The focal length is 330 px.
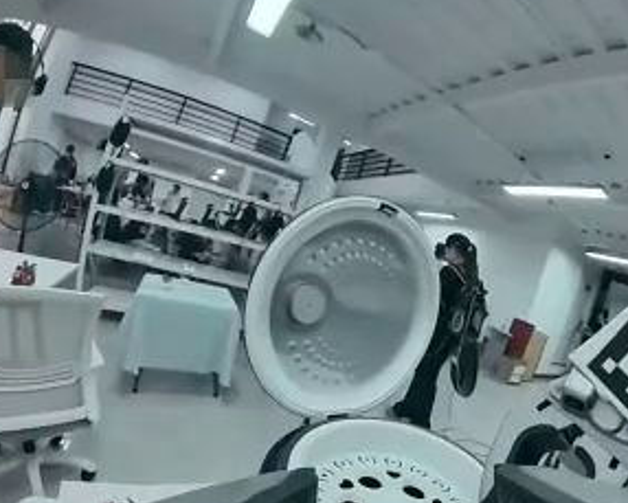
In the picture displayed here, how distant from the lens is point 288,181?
12.852 feet

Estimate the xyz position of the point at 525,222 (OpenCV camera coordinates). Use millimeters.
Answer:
(3158, -535, 4417)

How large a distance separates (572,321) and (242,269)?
4.658 m

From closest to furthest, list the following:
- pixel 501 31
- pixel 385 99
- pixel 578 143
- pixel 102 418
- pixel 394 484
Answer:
pixel 394 484, pixel 102 418, pixel 501 31, pixel 578 143, pixel 385 99

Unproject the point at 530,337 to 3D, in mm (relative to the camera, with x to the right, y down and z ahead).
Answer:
(3086, 1186, 4009)

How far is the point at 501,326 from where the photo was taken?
174.94 inches

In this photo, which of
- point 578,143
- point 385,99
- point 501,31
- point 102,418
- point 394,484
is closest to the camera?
point 394,484

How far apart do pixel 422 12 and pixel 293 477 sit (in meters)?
2.679

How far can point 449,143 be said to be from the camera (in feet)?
12.620

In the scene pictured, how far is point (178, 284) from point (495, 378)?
4420 millimetres

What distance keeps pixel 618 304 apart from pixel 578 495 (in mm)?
5810

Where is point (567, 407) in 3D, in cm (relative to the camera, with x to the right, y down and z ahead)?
(19.4, 11.9, 19.1)

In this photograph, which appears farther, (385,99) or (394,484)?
(385,99)

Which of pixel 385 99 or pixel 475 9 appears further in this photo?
pixel 385 99

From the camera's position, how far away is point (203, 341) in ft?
6.989

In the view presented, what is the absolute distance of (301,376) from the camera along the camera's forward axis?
1.201ft

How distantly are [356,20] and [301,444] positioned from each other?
9.491 feet

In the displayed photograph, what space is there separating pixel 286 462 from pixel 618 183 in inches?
167.40

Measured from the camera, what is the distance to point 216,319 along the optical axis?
212.4cm

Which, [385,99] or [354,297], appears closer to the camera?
[354,297]

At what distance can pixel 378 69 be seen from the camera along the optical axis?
298.8cm

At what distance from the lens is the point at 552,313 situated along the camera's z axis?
4002 millimetres

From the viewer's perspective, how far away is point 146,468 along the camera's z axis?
52.61 inches
